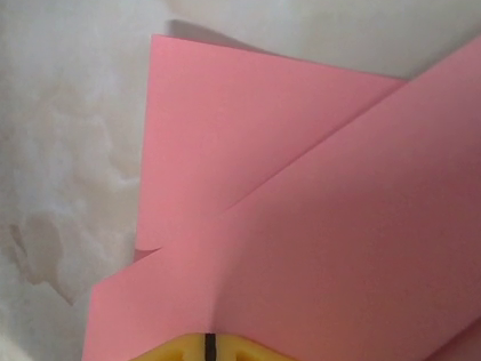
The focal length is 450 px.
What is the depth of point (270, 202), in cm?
7.7
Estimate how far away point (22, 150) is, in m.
0.15
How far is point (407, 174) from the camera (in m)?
0.06
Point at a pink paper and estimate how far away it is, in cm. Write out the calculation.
Position in the image: (371, 251)
Endpoints: (312, 151), (439, 346)
Apparent size = √((439 − 312)² + (346 − 151)²) = 233 px
Real size ≈ 3.3 cm
Distance from the camera = focal length × real size ÷ apparent size = 450 × 3.3 ÷ 233 = 6.4 cm
